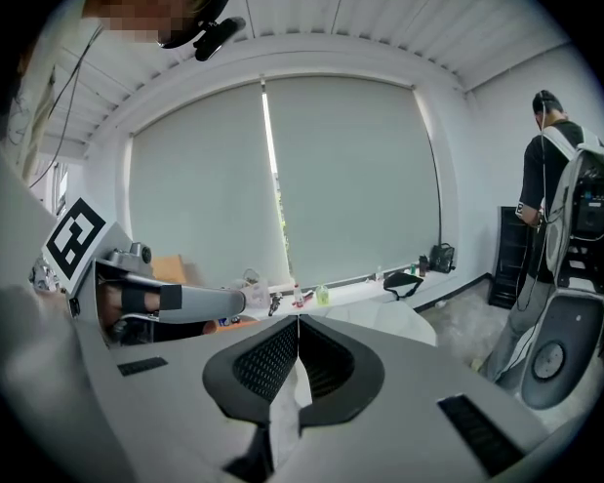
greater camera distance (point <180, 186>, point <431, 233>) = point <431, 233>
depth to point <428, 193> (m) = 1.26
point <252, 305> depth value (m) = 1.17
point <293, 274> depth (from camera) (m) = 1.25
